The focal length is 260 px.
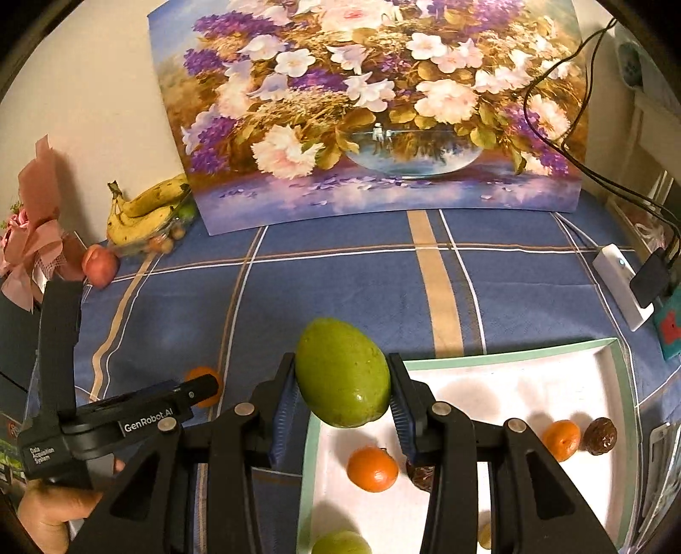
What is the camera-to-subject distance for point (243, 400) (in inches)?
8.12

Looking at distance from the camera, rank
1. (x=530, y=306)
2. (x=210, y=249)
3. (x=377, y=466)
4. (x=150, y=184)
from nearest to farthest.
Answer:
(x=377, y=466), (x=530, y=306), (x=210, y=249), (x=150, y=184)

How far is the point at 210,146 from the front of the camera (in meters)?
0.269

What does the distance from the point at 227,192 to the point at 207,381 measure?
0.250 metres

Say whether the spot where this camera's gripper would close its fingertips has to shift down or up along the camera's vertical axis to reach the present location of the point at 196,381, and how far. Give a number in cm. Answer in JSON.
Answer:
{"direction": "down", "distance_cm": 3.2}

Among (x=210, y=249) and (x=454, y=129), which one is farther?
(x=210, y=249)

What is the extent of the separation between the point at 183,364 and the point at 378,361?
231mm

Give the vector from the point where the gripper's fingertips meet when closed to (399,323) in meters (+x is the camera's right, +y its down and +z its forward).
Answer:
(0.052, -0.009, 0.094)

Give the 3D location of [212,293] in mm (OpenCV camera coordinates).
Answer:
(-151, 1, 285)

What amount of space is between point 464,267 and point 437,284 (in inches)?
1.61

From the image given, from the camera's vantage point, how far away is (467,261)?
0.827 feet

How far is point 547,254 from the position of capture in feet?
0.799

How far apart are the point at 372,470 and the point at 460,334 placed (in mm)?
133

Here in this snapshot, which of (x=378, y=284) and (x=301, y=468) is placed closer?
(x=301, y=468)

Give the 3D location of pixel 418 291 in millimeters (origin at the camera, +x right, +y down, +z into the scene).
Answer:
(74, -1, 239)

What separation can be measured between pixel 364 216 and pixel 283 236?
106mm

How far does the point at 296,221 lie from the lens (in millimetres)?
343

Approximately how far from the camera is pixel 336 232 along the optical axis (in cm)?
31.3

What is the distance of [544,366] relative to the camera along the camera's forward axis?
0.172 meters

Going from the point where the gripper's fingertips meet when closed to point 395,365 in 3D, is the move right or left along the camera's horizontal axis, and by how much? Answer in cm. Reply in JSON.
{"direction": "right", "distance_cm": 2.2}

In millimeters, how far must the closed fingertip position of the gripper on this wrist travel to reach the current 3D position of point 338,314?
113

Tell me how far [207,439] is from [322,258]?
0.785ft

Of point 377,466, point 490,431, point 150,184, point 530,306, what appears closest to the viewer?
point 490,431

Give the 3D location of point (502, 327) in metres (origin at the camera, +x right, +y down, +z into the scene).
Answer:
(0.147, 0.032, 0.202)

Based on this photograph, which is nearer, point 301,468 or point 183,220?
point 301,468

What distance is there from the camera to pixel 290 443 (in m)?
0.181

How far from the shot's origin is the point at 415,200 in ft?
1.013
